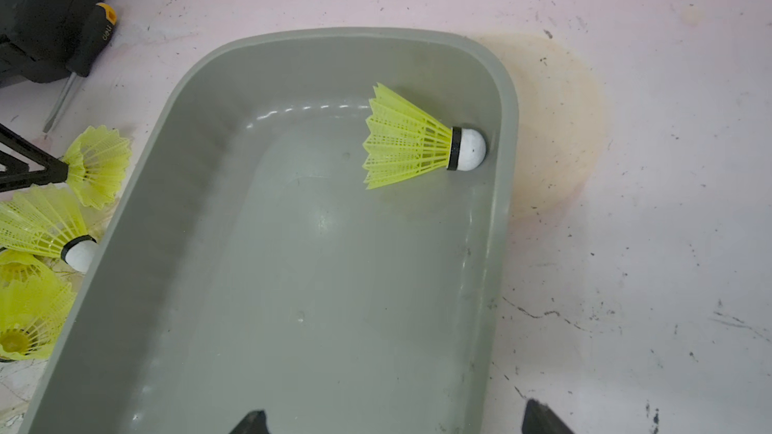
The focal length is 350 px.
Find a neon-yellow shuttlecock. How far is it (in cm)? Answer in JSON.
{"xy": [98, 156], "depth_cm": 34.0}
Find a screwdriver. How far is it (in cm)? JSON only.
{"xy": [98, 28], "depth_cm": 41.3}
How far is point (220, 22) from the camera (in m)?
0.380
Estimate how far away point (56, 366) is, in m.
0.216
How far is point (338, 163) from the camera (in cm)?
27.6
